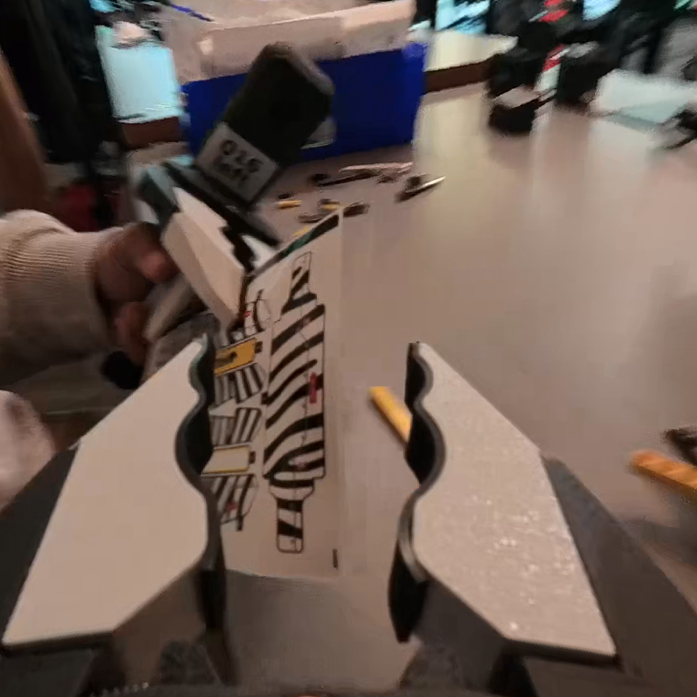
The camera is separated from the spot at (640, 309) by 33.6 cm.
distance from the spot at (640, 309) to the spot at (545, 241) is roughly 10.8 cm
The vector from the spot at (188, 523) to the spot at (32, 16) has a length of 94.6 cm.
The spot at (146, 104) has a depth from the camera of 83.2 cm.
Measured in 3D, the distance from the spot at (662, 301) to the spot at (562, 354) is 9.2 cm.
